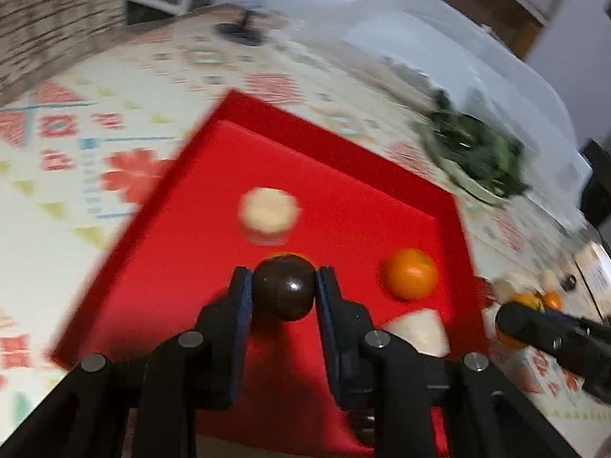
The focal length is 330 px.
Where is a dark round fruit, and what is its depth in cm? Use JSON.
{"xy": [284, 300], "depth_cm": 11.2}
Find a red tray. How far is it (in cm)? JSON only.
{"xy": [339, 171], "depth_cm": 28.9}
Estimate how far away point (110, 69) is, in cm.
27.7
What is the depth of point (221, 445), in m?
0.115
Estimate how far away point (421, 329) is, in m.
0.164
